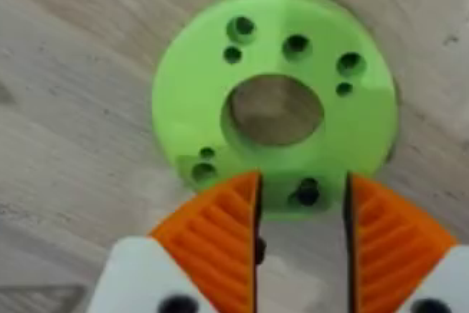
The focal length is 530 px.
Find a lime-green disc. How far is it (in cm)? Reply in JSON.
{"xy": [276, 32], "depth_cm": 17.8}
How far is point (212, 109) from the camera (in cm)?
20.4
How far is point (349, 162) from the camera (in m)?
0.21
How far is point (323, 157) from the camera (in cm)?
21.2
